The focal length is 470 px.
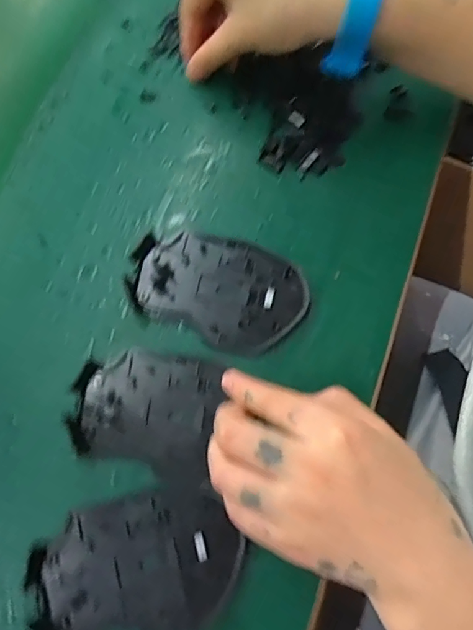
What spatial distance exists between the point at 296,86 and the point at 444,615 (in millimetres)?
343

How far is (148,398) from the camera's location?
293 mm

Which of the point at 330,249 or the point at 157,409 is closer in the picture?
the point at 157,409

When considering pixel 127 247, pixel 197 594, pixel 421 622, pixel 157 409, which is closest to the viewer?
pixel 421 622

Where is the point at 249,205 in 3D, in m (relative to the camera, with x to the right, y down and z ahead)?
(0.009, -0.078, 0.338)

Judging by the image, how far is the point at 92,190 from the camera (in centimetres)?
33.9

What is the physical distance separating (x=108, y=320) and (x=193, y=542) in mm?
144

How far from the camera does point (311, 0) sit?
0.953ft

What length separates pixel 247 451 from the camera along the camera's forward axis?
0.234 metres

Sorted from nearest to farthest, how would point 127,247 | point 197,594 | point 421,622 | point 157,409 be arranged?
1. point 421,622
2. point 197,594
3. point 157,409
4. point 127,247

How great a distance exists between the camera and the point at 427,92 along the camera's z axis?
0.355 meters

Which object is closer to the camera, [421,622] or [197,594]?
[421,622]

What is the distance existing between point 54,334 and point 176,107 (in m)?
0.195

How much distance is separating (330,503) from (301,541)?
0.081 feet

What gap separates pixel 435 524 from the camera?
0.225 metres

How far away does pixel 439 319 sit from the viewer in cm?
46.3

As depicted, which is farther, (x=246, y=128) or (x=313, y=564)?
(x=246, y=128)

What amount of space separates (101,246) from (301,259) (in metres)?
0.137

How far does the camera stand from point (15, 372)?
31.0cm

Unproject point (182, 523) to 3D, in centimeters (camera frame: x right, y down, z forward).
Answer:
(-3.0, 11.8, 26.8)

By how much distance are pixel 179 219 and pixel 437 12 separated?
209mm

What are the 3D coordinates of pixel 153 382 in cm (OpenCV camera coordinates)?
(-5.2, 4.2, 29.6)

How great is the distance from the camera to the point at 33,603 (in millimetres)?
252
